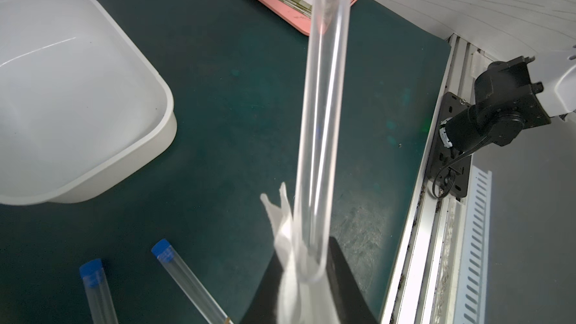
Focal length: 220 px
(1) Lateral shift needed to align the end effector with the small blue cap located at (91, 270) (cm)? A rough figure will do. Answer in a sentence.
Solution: The TCP must translate sideways to align with the small blue cap located at (91, 270), by 21 centimeters left.
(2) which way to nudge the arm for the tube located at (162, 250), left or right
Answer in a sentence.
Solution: To reach the tube located at (162, 250), the hand has to go left.
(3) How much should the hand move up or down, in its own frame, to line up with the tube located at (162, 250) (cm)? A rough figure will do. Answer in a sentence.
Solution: The up/down offset of the tube located at (162, 250) from the tool axis, in the end effector's frame, is 12 centimeters down.
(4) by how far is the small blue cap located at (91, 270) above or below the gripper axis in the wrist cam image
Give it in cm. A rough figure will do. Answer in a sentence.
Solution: In the gripper's frame, the small blue cap located at (91, 270) sits relative to its pointing line, up or down, at 12 centimeters down.
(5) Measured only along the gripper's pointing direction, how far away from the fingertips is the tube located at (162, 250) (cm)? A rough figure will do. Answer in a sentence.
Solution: In the pointing direction, the distance still to close between the jaws and the tube located at (162, 250) is 9 centimeters.
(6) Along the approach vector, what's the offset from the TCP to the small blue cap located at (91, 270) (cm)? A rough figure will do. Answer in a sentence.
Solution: The fingertips would draw level with the small blue cap located at (91, 270) after a forward move of 7 centimeters.
